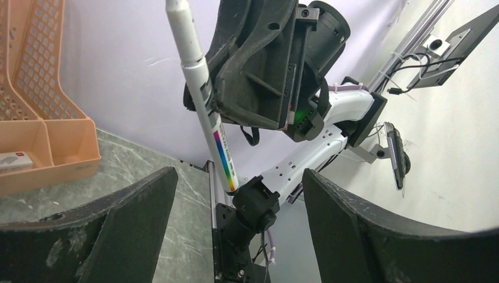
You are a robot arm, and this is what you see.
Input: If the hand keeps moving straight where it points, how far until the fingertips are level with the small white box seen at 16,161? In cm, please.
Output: 12.9
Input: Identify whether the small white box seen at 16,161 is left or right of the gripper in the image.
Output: left
